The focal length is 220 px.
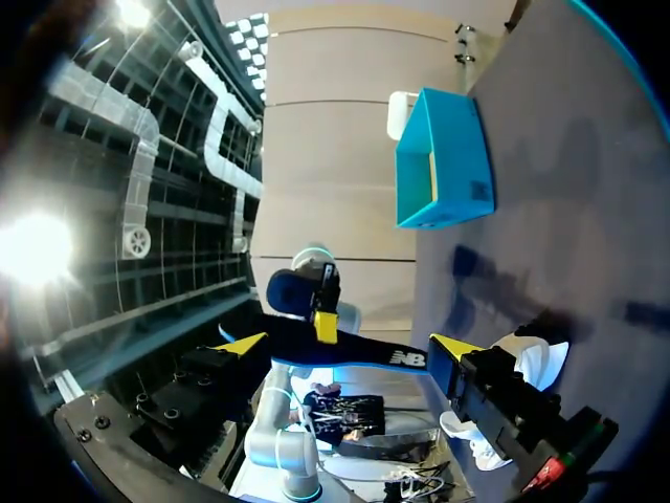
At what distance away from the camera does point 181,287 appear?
3888mm

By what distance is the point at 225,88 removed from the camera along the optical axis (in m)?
3.36

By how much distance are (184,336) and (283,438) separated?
481.1 cm

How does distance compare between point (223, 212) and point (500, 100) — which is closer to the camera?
point (500, 100)

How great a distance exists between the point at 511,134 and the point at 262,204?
74.87 inches

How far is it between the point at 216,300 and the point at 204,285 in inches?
19.20

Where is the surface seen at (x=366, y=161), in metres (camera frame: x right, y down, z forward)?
(0.150, -0.841, 1.810)

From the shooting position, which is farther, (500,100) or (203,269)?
(203,269)

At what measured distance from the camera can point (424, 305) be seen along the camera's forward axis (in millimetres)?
826

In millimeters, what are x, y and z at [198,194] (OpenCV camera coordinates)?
(-3444, -1435, 4008)

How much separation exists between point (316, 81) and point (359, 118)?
541 mm

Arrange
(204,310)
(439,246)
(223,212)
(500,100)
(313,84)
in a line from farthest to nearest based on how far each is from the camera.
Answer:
(223,212) > (204,310) > (313,84) > (439,246) > (500,100)

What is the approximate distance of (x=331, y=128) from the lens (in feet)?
5.56

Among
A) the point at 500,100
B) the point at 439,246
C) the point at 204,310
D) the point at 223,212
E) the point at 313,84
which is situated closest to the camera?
the point at 500,100

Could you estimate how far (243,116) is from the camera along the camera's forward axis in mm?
4445

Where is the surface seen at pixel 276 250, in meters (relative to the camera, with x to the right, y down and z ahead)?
(-0.596, -0.054, 1.734)

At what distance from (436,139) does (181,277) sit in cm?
529.2

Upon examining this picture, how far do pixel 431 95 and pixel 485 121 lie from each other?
0.14 meters

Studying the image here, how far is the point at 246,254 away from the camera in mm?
6014

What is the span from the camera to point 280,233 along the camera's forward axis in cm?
176.8

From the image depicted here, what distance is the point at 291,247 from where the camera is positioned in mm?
1744

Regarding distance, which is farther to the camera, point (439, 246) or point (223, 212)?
point (223, 212)

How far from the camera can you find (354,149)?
1.77 meters
